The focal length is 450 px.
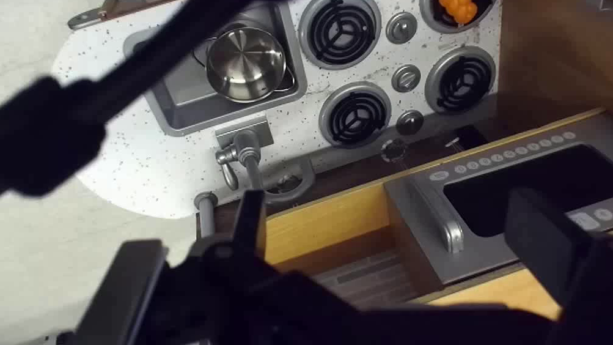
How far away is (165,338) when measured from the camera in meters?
0.100

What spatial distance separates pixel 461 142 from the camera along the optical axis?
841mm

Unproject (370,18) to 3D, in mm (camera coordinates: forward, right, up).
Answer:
(688, 100, 241)

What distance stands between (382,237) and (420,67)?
0.319m

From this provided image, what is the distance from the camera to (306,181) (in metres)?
0.812

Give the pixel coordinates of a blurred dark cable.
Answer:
[135,74]

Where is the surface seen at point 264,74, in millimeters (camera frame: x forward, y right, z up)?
(697, -66, 154)

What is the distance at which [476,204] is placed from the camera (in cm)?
51.9

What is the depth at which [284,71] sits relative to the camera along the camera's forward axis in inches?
27.55

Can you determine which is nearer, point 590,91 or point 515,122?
point 590,91

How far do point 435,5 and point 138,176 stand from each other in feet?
1.849

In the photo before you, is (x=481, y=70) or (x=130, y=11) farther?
(x=481, y=70)

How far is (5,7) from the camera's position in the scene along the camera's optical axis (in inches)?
27.93

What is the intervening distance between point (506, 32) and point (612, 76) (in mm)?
224

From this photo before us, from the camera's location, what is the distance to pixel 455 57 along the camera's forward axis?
2.502ft

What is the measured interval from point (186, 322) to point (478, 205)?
0.473 m

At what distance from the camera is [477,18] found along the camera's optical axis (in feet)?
2.362
